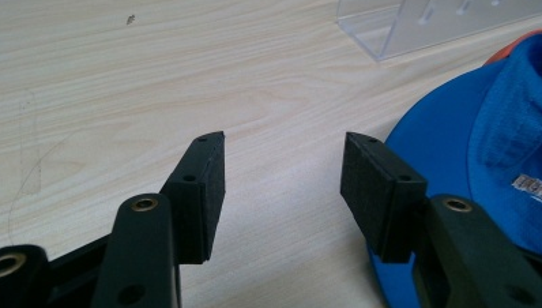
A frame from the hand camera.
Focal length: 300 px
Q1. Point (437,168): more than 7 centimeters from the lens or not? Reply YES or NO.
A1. YES

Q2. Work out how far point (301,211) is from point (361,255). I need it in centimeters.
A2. Around 3.7 centimeters, point to point.

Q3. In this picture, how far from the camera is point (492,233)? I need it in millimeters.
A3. Looks like 63 millimeters.

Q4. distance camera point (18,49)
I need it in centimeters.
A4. Looks like 22.5 centimeters.

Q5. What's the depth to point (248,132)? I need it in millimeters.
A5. Approximately 189 millimeters.

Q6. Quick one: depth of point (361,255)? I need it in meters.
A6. Around 0.147 meters.

